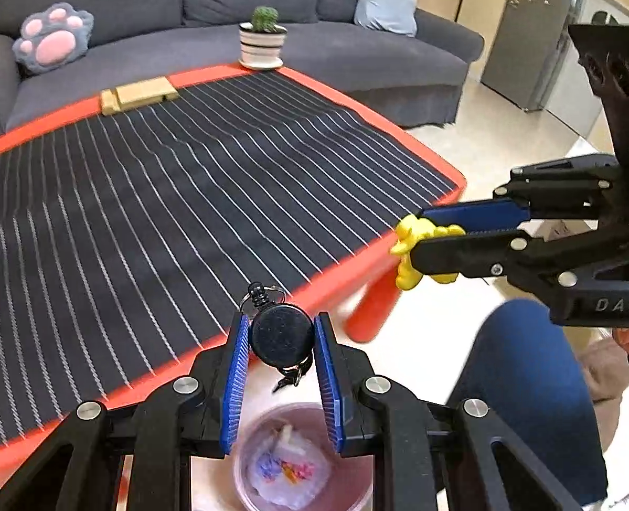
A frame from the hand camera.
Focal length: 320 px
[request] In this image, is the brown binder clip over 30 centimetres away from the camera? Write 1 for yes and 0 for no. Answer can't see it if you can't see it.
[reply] can't see it
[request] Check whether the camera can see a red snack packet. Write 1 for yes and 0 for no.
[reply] 0
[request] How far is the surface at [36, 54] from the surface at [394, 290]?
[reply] 117.8 centimetres
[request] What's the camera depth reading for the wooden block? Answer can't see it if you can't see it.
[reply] 41.2 centimetres
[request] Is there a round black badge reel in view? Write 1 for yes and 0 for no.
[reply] 1
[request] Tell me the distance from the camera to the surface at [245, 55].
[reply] 54.2 centimetres
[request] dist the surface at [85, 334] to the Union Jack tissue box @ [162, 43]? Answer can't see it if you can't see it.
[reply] can't see it
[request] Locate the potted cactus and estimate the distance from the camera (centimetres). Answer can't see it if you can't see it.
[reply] [262, 39], 50.7 centimetres
